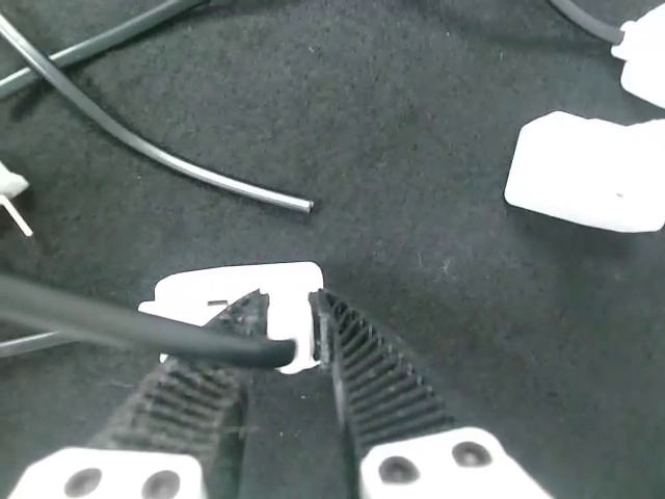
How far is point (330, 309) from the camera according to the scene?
124 millimetres

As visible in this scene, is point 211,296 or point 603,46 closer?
point 211,296

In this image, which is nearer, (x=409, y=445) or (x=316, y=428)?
(x=409, y=445)

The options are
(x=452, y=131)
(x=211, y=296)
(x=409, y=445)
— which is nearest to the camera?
(x=409, y=445)

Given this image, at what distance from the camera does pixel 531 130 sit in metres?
0.159

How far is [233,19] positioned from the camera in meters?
0.154

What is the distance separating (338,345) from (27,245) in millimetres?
107

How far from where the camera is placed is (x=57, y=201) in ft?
0.491

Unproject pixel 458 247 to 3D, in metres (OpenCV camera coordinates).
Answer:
(0.046, 0.002, 0.164)

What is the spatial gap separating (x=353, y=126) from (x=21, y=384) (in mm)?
135

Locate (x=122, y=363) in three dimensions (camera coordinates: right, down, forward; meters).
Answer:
(-0.066, 0.039, 0.153)

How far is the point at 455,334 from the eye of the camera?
0.165 meters

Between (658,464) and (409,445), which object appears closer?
(409,445)

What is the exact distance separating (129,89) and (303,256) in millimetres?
77

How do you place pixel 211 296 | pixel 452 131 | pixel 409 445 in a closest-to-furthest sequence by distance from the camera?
pixel 409 445 < pixel 211 296 < pixel 452 131

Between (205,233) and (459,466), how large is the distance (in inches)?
4.23

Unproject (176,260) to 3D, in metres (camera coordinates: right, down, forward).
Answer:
(-0.049, 0.006, 0.154)

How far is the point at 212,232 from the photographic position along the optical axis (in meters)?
0.155

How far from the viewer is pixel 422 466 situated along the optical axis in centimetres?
7.5

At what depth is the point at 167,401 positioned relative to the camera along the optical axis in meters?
0.087

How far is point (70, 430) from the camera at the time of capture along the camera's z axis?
0.496 feet

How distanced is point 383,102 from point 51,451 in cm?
15.7

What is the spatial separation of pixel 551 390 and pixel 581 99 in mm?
104
